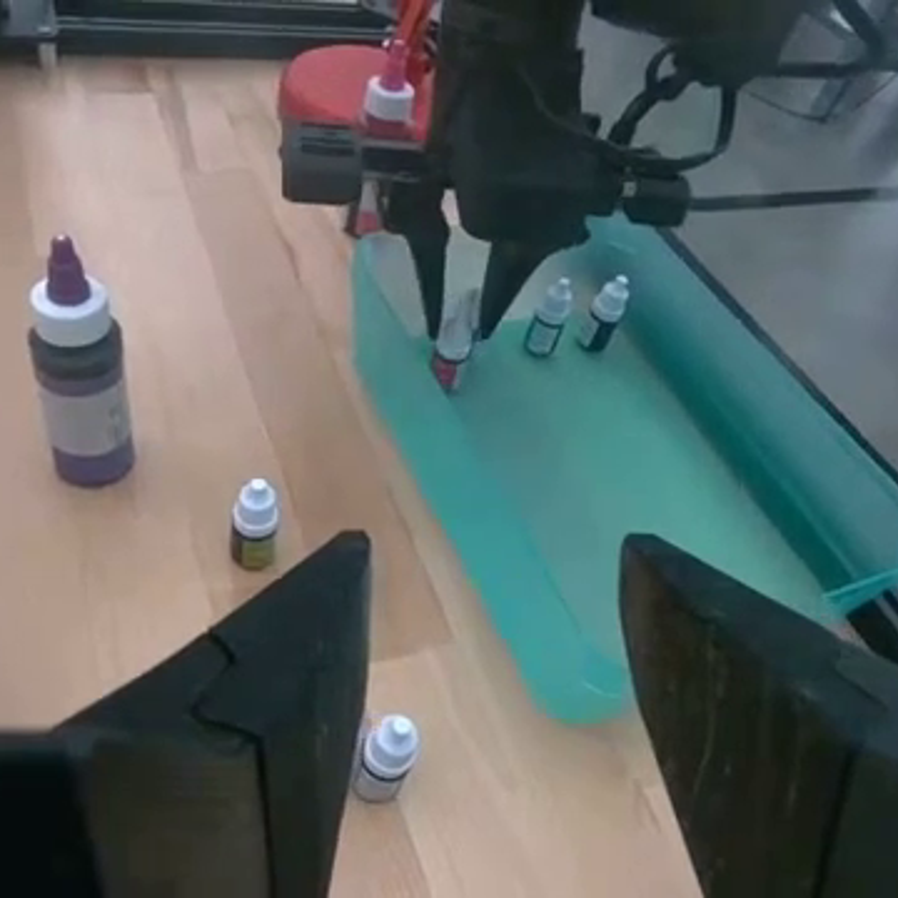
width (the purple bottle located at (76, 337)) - 3.3 centimetres
